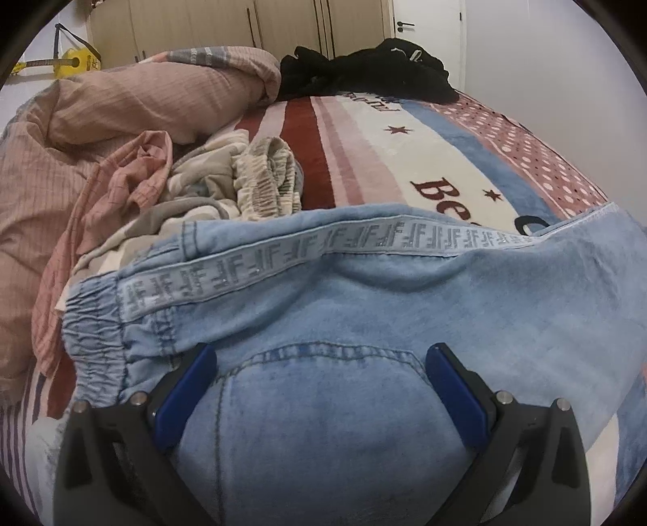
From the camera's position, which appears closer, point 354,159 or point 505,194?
point 505,194

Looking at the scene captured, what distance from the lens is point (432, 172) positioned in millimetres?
276

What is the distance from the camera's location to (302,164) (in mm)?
318

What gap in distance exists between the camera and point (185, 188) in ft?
0.63

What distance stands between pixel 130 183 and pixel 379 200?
0.864ft

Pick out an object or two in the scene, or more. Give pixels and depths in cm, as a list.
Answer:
- jeans [363,303]: 13.4 cm
- blanket [453,162]: 29.0 cm

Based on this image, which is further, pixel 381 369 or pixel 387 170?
pixel 387 170

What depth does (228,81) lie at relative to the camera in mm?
468

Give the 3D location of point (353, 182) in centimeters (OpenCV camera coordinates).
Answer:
(3.7, -10.4, 27.1)

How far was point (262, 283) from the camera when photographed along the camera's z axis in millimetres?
126

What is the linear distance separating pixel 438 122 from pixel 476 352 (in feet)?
1.62

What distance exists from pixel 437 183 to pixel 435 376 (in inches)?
9.28

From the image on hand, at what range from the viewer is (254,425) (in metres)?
0.09

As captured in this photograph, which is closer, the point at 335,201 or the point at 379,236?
the point at 379,236

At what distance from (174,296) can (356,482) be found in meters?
0.12

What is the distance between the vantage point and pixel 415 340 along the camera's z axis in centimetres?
12.2

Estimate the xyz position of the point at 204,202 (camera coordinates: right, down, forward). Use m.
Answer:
(-0.081, -0.048, 0.153)

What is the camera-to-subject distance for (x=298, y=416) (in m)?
0.09
